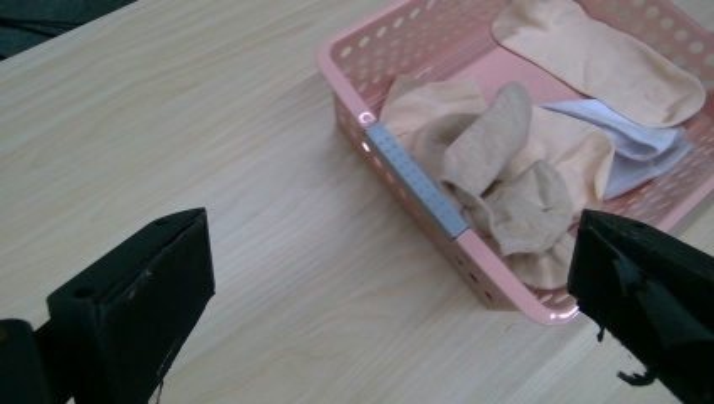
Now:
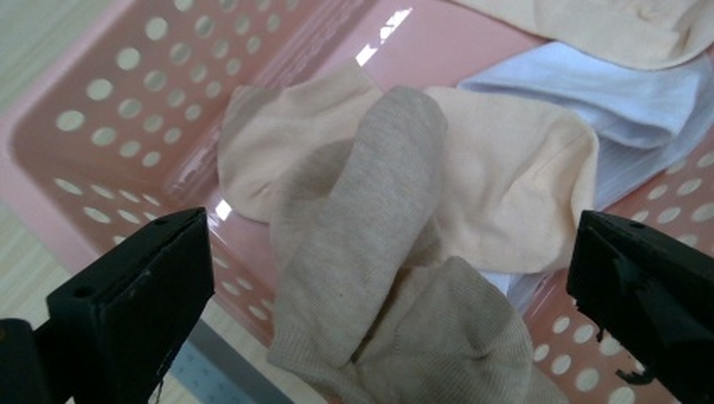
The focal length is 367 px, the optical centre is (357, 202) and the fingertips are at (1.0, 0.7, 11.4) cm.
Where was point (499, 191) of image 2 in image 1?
[553, 162]
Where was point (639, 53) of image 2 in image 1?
[644, 117]
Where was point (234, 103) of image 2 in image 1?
[398, 82]
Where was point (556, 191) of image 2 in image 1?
[585, 174]
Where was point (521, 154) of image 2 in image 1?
[568, 145]
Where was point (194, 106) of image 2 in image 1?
[379, 75]
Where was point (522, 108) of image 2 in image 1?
[573, 122]
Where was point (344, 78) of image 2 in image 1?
[465, 86]
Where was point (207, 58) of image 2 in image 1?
[401, 49]
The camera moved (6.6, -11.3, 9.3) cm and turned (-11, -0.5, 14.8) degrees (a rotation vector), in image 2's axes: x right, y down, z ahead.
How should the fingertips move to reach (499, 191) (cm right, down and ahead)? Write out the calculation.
Same point in image 1: (553, 162)
Lens distortion: small
Corrected for the turn = (553, 162) rotated by (11, 0.5, -14.8) degrees = (541, 35)
Parallax in y = 35 - 191 = -156 px
Pixels from centre = 35 - 202 = -167 px
Depth = (focal length · move down - pixels from centre · move ahead) / parallax = (367 · (-11.3) - (-167) · 9.3) / (-156) = (-4147.1 - (-1553.1)) / (-156) = -2594 / (-156) = 16.6 cm
Right of the camera = (x - centre x) · depth / focal length = (499 - 357) · 16.6 / 367 = 6.4 cm
Down from the camera = (y - centre y) · depth / focal length = (191 - 202) · 16.6 / 367 = -0.5 cm
From the fingertips = (right, down, depth) - fingertips = (6.4, -0.5, 16.6) - (1.0, 0.7, 11.4) = (5.4, -1.2, 5.2) cm
Would closing now pinch that exact spot? no
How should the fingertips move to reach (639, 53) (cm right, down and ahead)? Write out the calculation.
Same point in image 1: (644, 117)
Lens distortion: small
Corrected for the turn = (644, 117) rotated by (11, 0.5, -14.8) degrees = (631, -42)
Parallax in y = -42 - 53 = -95 px
Pixels from centre = -42 - 202 = -244 px
Depth = (focal length · move down - pixels from centre · move ahead) / parallax = (367 · (-11.3) - (-244) · 9.3) / (-95) = (-4147.1 - (-2269.2)) / (-95) = -1877.9 / (-95) = 19.8 cm
Right of the camera ≈ 15.4 cm
Down from the camera ≈ -8.2 cm
From the fingertips = (right, down, depth) - fingertips = (15.4, -8.2, 19.8) - (1.0, 0.7, 11.4) = (14.4, -8.9, 8.4) cm
Would closing now pinch that exact spot? no
